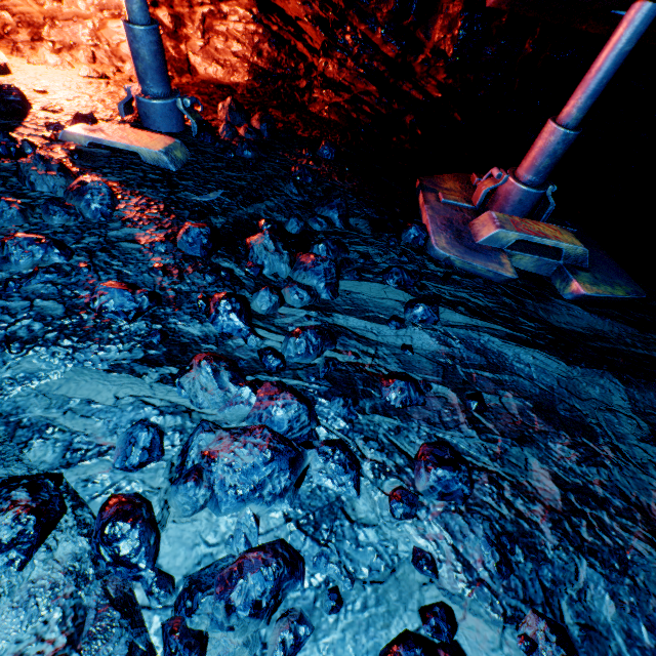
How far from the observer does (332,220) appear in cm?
268

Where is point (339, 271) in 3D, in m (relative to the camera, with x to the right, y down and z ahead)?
(0.08, -0.39, 2.26)

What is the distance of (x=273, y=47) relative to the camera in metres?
4.25

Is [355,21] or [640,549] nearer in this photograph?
[640,549]

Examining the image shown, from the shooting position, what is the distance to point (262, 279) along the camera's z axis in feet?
6.77

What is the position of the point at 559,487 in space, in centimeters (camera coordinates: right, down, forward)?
(101, 70, 144)

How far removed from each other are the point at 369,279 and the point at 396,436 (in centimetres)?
111

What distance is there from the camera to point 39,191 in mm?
2014

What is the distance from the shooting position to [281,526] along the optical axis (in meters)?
1.17

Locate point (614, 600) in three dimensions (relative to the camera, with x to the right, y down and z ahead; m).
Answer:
(1.03, 0.98, 1.18)

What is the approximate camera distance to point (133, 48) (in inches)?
98.0

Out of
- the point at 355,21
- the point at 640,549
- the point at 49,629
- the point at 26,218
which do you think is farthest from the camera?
the point at 355,21

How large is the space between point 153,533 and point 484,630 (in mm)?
1117

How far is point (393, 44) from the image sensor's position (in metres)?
3.97

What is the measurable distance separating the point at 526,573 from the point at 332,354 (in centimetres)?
116

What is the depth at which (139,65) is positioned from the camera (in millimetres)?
2568

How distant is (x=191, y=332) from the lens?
164cm

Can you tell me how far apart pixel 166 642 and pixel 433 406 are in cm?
130

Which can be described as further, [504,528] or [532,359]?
[532,359]

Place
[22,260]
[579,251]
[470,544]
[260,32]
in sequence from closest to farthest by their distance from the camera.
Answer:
[470,544] < [22,260] < [579,251] < [260,32]

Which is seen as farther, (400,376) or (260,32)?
(260,32)

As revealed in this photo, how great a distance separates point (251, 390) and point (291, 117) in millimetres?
3880

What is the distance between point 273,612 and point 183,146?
3076 millimetres
